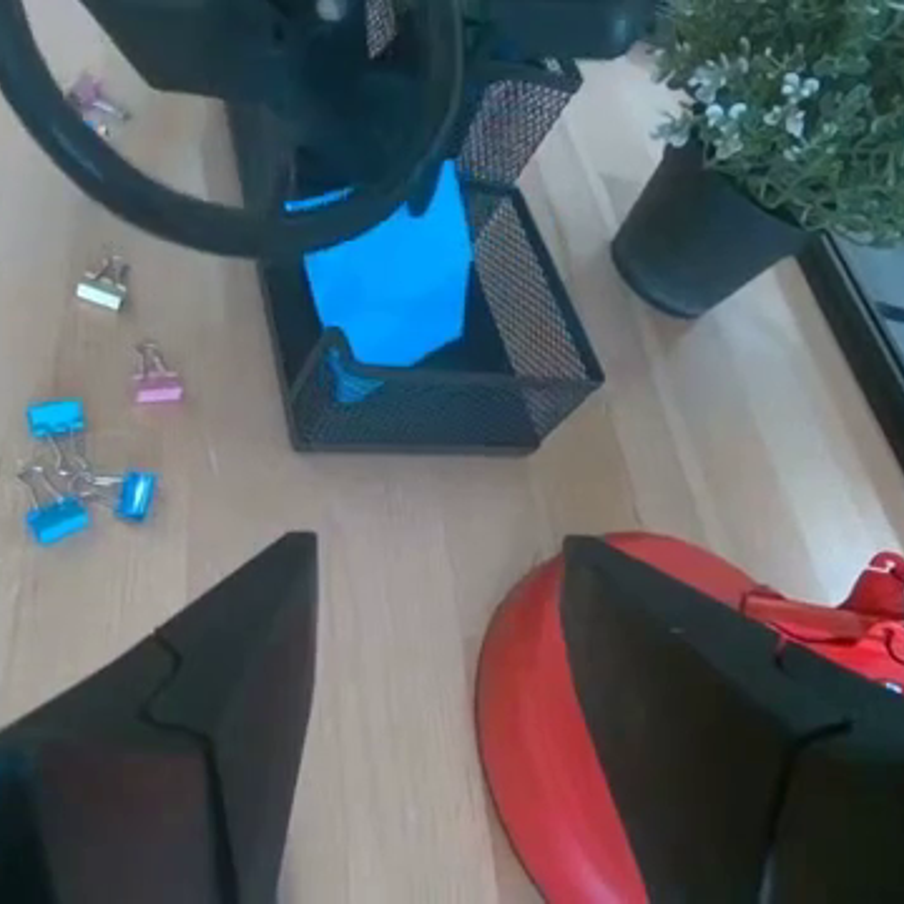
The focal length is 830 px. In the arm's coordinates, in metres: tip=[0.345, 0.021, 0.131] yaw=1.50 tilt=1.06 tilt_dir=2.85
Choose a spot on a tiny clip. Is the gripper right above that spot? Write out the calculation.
Tiny clip: at (159, 387)
Going straight down, the gripper lands at: (198, 837)
Error right in the picture ≈ -0.032 m
Error up in the picture ≈ 0.139 m
Picture right, in the arm's axes = (cos(yaw), sin(yaw)) = (cos(1.50), sin(1.50)) = (0.071, 0.997)
Picture up, in the arm's axes = (-sin(yaw), cos(yaw)) = (-0.997, 0.071)
Move = error right * picture right + error up * picture up = -0.032 * (0.071, 0.997) + 0.139 * (-0.997, 0.071) = (-0.141, -0.022) m
Goal = tip + move = (0.345, 0.021) + (-0.141, -0.022) = (0.204, -0.001) m
Distance to move = sqrt((-0.141)^2 + (-0.022)^2) = 0.143 m
Lined up (within 0.02 m)? 0.143 >= 0.02, so no
